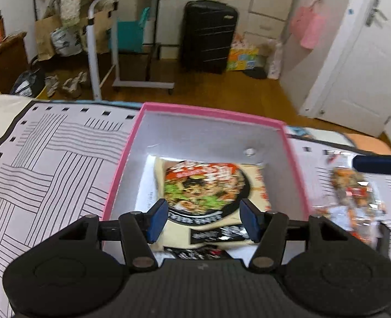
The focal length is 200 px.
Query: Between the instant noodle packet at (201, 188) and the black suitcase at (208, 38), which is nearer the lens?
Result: The instant noodle packet.
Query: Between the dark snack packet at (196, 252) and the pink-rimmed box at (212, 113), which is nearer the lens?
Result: The dark snack packet.
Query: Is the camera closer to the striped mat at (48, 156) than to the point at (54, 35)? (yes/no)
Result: Yes.
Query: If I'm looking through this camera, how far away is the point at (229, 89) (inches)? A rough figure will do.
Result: 53 in.
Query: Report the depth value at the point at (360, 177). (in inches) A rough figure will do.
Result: 13 in.
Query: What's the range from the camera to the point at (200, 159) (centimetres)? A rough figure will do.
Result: 35 cm.
